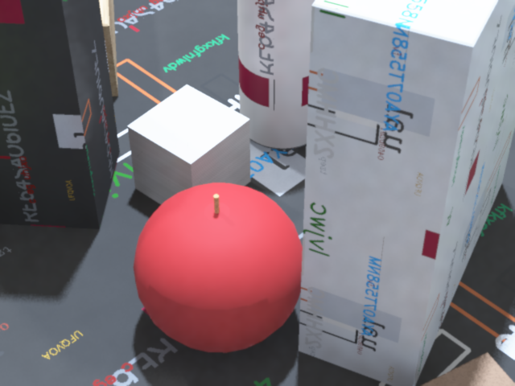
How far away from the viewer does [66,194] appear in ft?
1.82

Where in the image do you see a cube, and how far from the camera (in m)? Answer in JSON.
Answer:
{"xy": [188, 145], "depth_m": 0.551}

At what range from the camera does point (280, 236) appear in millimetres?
477

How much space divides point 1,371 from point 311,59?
0.24 metres

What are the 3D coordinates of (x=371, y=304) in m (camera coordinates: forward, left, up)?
(0.462, -0.052, -0.051)

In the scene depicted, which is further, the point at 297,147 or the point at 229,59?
the point at 229,59

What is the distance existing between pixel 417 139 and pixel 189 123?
20.5cm

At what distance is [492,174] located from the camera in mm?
531

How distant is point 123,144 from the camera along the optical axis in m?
0.62

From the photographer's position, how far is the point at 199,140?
554 millimetres

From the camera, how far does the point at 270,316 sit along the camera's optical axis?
47.4 cm

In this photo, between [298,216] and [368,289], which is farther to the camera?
[298,216]

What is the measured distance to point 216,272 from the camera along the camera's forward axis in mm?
460

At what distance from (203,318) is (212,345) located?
2.0 cm

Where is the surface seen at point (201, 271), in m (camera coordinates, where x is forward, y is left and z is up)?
(0.460, 0.025, -0.036)

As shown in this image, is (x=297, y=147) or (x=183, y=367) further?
(x=297, y=147)

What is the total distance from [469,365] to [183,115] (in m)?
0.21

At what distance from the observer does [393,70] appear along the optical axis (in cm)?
36.9
